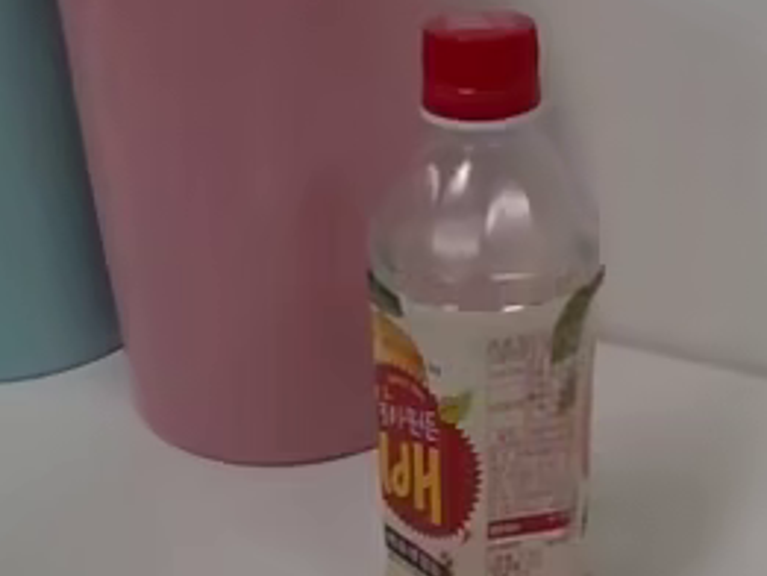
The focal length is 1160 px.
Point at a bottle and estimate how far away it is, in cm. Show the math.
Pixel: (483, 280)
Opposite edges: (374, 352), (592, 352)
Apparent size = 592 - 374 = 218 px
Real size ≈ 6.1 cm
Depth = focal length × real size / apparent size = 1160 × 6.1 / 218 = 32.5 cm
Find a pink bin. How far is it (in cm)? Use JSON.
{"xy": [245, 92], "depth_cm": 40.8}
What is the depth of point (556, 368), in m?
0.318
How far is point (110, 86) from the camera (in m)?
0.426
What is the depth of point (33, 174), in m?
0.514
